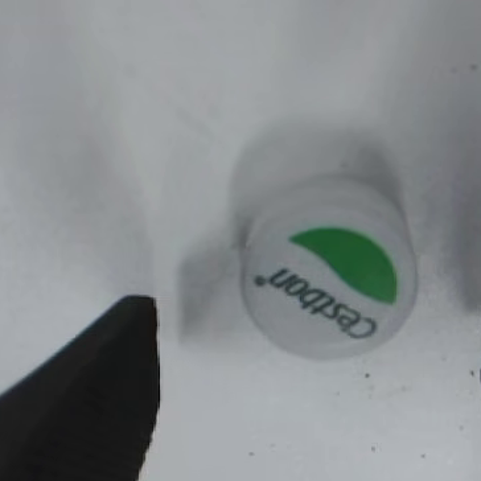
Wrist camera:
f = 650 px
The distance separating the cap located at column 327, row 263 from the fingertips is 2.1 cm.
